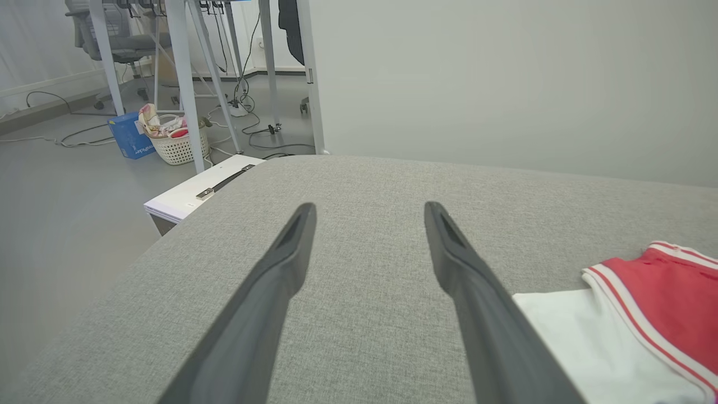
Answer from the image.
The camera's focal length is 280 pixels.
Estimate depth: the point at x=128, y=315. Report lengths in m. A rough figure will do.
0.23 m
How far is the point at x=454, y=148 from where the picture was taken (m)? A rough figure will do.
0.65 m
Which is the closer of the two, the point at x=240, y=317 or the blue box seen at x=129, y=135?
The point at x=240, y=317
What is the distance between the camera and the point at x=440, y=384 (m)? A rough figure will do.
0.17 m
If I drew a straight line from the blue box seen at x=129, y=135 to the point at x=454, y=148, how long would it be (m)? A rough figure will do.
1.50 m
